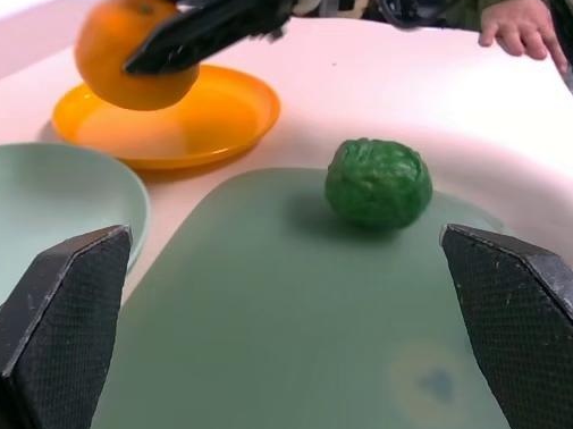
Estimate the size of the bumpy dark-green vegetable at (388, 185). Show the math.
Real span ≈ 6.5 cm
Opposite edges: (326, 179), (432, 190)
Span in the image = √((432 − 326)² + (190 − 179)²) = 107 px
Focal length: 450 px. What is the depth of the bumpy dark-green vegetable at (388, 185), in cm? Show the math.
Depth = focal length × real span / span in the image = 450 × 6.5 / 107 = 27.3 cm
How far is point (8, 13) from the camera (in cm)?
80.2
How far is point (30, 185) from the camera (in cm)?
32.3
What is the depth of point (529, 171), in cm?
35.0
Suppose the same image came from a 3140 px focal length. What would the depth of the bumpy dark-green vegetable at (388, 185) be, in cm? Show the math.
Depth = focal length × real span / span in the image = 3140 × 6.5 / 107 = 190.7 cm
